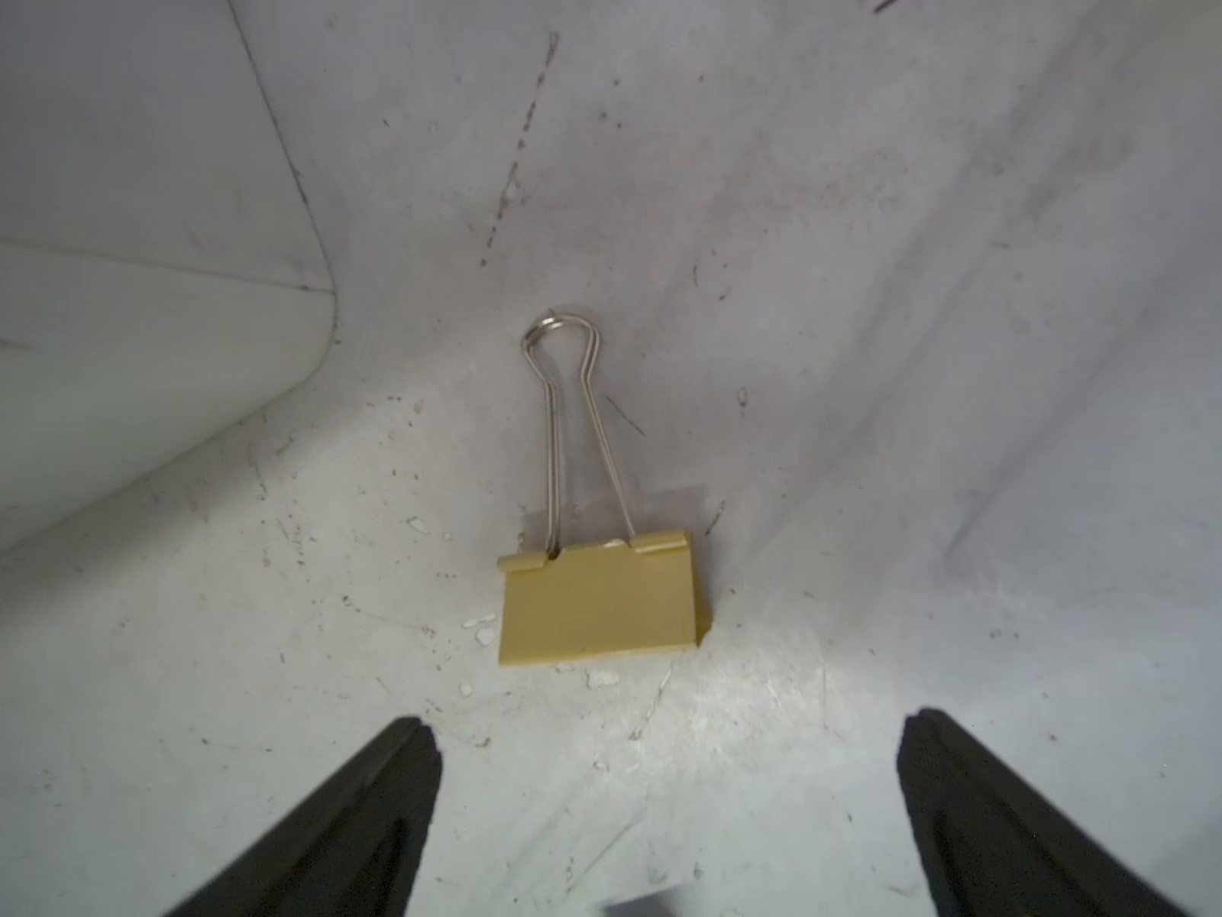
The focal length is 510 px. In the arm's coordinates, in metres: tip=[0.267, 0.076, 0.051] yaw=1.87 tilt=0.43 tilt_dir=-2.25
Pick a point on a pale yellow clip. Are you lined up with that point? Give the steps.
Pale yellow clip: pixel (607, 597)
Where the gripper would land: (703, 637)
Gap right in the image ≈ -0.022 m
Gap up in the image ≈ 0.014 m
Image right, in the arm's axes = (cos(yaw), sin(yaw)) = (cos(1.87), sin(1.87)) = (-0.295, 0.956)
Image up, in the arm's axes = (-sin(yaw), cos(yaw)) = (-0.956, -0.295)
Move = gap right × image right + gap up × image up = -0.022 × (-0.295, 0.956) + 0.014 × (-0.956, -0.295) = (-0.007, -0.025) m
New position = tip + move = (0.267, 0.076) + (-0.007, -0.025) = (0.260, 0.051) m
Distance to move = √((-0.007)² + (-0.025)²) = 0.026 m
Lined up (within 0.02 m)? 0.026 ≥ 0.02, so no
